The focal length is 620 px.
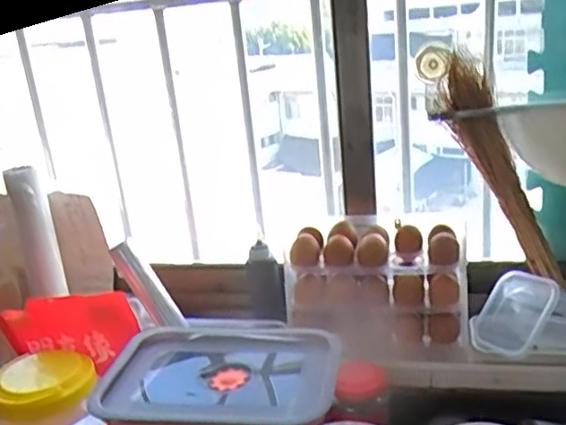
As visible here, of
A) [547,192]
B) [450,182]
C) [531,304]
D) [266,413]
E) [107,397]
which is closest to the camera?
[266,413]

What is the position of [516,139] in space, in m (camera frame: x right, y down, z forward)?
(0.313, -0.098, 0.836)

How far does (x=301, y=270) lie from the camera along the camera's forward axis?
88.1 centimetres

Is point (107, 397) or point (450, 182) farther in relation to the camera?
point (450, 182)

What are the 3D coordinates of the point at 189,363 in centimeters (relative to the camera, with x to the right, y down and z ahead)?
(-9.1, 14.7, 60.8)

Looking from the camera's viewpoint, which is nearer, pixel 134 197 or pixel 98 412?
pixel 98 412

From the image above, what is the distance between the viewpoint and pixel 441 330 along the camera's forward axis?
0.865 meters

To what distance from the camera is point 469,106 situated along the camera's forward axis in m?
0.846

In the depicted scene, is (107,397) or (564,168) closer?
(107,397)

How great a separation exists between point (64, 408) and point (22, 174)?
1.190ft

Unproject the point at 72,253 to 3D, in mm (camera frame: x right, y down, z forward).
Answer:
(-358, 70, 1064)

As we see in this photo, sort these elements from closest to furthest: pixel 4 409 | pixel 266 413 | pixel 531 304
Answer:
pixel 266 413 < pixel 4 409 < pixel 531 304

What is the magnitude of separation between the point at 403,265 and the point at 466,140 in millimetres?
192

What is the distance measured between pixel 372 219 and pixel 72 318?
1.426 ft

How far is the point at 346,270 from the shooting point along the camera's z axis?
34.18 inches

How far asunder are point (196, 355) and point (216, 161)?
524 mm

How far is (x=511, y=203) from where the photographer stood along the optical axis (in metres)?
0.870

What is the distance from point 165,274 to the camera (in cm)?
98.6

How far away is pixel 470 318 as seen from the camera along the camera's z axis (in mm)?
870

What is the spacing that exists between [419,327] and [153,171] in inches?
20.71

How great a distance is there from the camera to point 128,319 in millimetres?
837

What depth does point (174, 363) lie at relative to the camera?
611 millimetres

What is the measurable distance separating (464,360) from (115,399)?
507 mm
